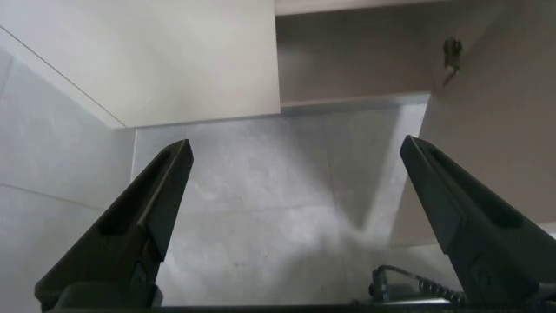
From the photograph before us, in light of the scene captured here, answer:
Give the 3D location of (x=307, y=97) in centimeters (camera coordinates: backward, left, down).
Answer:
(-69.5, -8.0, -15.8)

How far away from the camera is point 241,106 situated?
66.9 centimetres

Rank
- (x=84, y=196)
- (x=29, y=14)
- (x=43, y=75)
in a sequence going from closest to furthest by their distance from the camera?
(x=29, y=14)
(x=43, y=75)
(x=84, y=196)

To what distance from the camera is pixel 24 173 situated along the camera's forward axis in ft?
1.536

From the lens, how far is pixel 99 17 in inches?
16.13

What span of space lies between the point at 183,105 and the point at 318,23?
16.47 inches

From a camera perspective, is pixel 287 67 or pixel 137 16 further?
pixel 287 67

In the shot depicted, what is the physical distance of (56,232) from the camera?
1.705 ft

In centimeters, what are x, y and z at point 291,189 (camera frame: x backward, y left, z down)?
(-76.3, -4.6, 7.4)

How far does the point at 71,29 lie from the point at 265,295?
64.1 cm

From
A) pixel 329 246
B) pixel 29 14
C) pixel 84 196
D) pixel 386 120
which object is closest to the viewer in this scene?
pixel 29 14

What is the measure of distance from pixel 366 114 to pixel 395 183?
0.214 m

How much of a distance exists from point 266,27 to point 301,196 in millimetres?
440

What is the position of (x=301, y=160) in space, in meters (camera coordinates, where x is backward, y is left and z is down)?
(-0.790, -0.076, -0.005)

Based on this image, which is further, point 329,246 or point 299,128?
point 299,128

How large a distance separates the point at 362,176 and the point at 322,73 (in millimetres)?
293

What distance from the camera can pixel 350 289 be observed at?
66.9 centimetres

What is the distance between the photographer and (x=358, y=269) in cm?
68.3

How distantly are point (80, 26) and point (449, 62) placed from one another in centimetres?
68.2

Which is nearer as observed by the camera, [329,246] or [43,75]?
[43,75]

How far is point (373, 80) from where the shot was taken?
70.9cm

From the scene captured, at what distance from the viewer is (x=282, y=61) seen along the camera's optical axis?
2.395ft

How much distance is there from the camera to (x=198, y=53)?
49.5cm
